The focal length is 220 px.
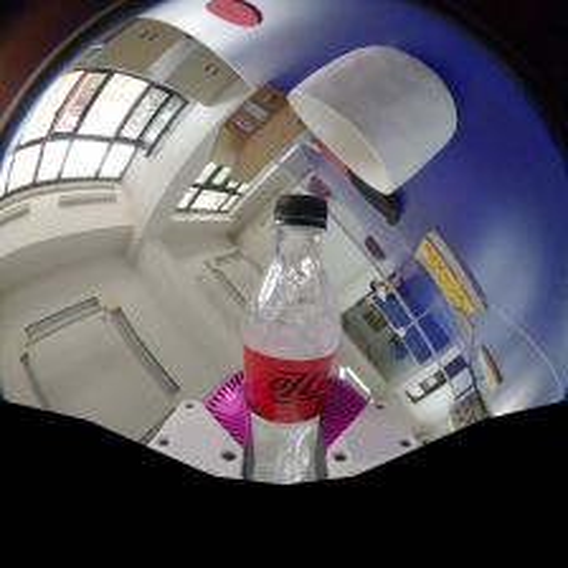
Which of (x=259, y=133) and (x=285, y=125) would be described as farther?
(x=285, y=125)

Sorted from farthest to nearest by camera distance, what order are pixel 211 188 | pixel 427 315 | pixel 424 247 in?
pixel 427 315 → pixel 211 188 → pixel 424 247

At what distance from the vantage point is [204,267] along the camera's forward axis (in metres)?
4.73

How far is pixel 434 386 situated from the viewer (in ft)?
20.26

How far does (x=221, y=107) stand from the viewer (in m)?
2.00

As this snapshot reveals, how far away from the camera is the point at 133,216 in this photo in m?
2.79

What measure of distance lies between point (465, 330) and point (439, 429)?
9716 mm

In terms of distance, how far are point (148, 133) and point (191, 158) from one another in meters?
1.47

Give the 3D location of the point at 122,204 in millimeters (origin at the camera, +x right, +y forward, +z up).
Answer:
(-2745, 2827, 1346)

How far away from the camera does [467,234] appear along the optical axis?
206 mm

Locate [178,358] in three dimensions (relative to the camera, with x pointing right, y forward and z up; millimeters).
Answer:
(-1526, 2816, -1090)

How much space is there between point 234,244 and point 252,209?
3.932ft

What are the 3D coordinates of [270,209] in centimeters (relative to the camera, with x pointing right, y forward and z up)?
(-41.7, 620.8, 215.5)

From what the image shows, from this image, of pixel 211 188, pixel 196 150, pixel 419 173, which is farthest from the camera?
pixel 211 188

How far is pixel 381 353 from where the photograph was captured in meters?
8.41

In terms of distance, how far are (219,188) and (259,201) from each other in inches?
73.21

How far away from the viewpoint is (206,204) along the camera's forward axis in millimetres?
4830

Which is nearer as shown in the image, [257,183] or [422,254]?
[422,254]

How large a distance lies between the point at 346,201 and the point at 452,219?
0.74 m

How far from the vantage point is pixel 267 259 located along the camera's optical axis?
6585 millimetres

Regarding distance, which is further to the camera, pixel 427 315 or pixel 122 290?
pixel 427 315

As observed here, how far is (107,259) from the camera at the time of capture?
273.1 centimetres

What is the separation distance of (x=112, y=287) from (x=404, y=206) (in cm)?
356.5
